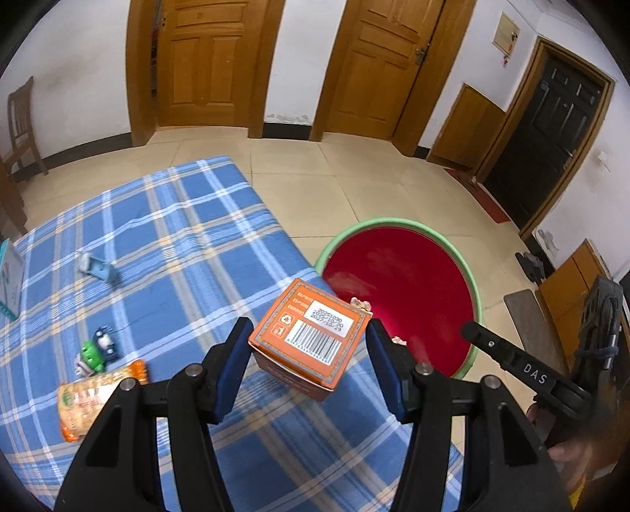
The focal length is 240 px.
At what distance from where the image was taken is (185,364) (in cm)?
15.4

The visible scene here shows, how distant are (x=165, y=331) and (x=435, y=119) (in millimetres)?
2295

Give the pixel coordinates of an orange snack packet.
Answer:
(84, 397)

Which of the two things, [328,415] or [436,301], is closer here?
[328,415]

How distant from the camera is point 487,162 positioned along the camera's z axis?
194.1 centimetres

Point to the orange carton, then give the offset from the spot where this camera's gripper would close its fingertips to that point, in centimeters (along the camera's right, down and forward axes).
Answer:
(310,338), offset (0.0, -0.1, -2.9)

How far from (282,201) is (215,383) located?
114.7cm

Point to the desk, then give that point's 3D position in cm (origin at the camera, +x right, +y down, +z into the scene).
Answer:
[166,236], at (-15.4, -2.5, 22.2)

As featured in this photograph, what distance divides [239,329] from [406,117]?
91.46 inches

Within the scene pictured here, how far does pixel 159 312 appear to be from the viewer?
173 millimetres

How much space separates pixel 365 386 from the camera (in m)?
0.172

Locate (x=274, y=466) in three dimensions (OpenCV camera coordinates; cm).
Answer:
(-2.6, 14.3, 12.2)

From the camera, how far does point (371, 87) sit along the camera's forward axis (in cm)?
157.5

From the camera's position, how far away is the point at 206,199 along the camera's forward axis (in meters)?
0.269

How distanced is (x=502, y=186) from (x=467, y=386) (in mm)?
2834

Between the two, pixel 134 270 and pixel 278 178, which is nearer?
pixel 134 270

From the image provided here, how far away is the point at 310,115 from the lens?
1.501 m

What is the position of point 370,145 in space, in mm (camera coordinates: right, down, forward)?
(498, -978, 1867)

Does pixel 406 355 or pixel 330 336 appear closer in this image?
pixel 406 355

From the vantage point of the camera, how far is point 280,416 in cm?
14.7
